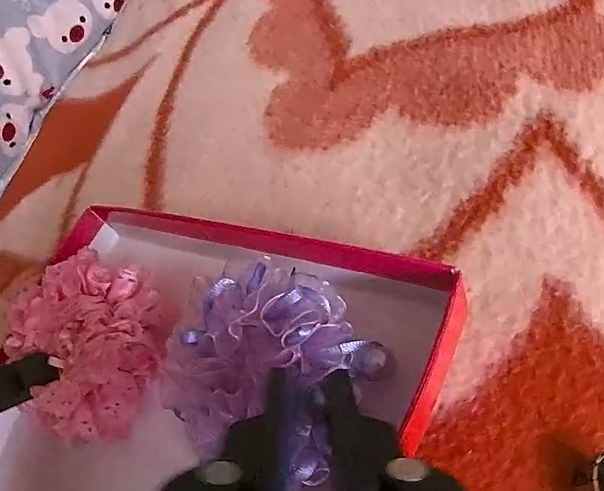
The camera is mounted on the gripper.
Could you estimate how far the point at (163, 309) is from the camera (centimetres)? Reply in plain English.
About 20.3cm.
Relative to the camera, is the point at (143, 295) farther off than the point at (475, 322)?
Yes
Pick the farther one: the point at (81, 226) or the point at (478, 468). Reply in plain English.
The point at (81, 226) is the more distant one.
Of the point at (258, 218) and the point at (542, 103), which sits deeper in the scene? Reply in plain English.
The point at (258, 218) lies farther out.
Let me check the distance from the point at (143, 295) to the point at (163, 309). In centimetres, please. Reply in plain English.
It comes to 1.5cm.
